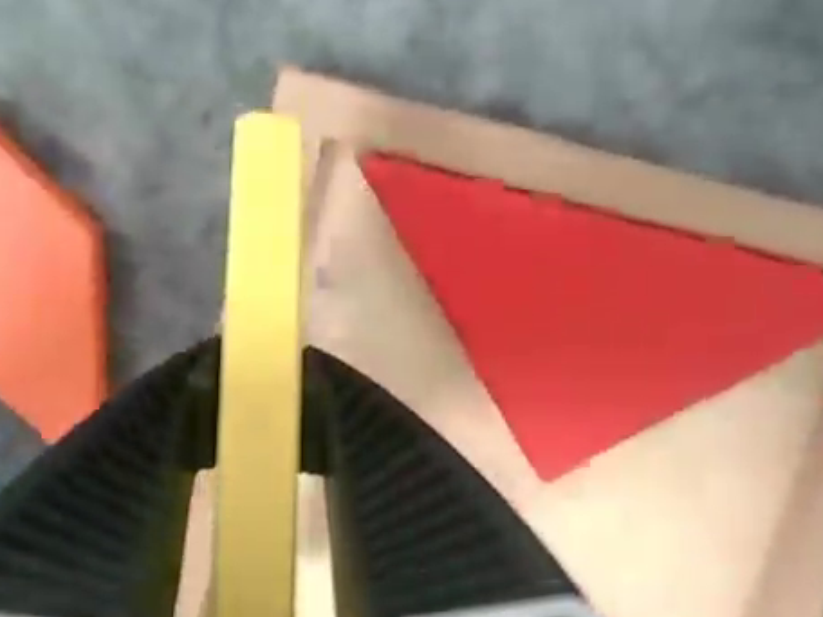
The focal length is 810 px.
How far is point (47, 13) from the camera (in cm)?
15.0
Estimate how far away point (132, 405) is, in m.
0.109
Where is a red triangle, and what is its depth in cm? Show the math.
Pixel: (573, 311)
Endpoints: (556, 478), (625, 218)
Apparent size = sqrt((625 - 556)^2 + (478 - 218)^2) = 269 px
Real size ≈ 4.8 cm
Depth = focal length * real size / apparent size = 810 * 4.8 / 269 = 14.5 cm
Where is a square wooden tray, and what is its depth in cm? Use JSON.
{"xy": [347, 116], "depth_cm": 14.0}
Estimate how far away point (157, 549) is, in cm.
8.7
